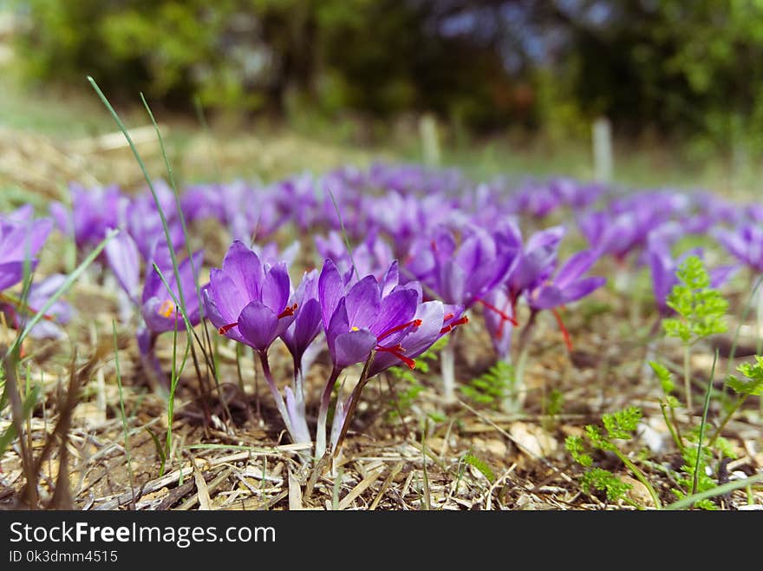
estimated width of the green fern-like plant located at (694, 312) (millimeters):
31
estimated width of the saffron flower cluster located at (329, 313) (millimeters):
94
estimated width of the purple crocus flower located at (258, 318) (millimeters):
40
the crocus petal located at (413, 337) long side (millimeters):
42
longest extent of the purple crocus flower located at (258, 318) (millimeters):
86
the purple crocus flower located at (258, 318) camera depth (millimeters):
338
